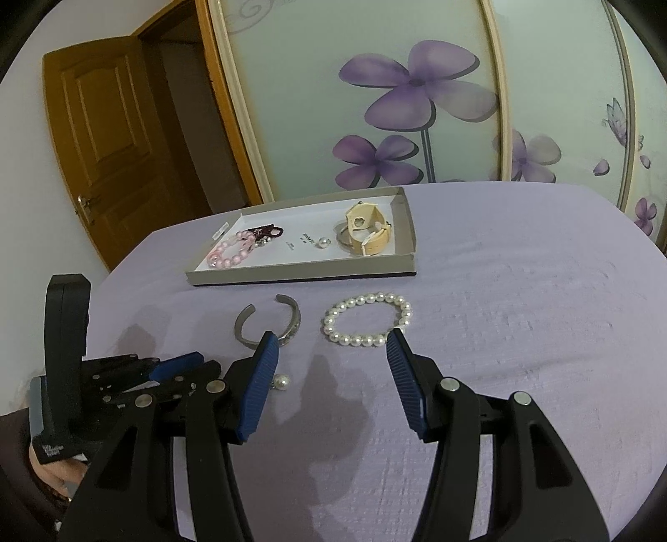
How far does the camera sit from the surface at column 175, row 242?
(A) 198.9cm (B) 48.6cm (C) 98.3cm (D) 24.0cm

B

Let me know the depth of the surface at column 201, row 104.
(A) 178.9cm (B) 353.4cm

A

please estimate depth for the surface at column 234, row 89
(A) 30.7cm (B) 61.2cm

B

